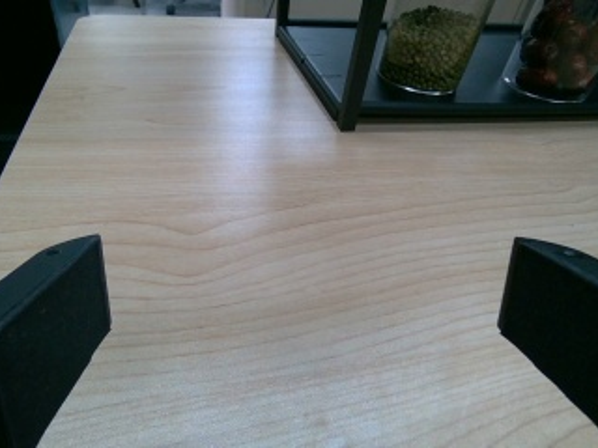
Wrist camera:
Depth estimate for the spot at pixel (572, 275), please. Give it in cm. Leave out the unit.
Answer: 8.3
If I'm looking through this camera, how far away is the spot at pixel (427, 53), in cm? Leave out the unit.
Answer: 29.1
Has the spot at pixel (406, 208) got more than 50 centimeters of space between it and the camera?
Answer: No.
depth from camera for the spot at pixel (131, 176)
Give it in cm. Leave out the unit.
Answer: 20.5
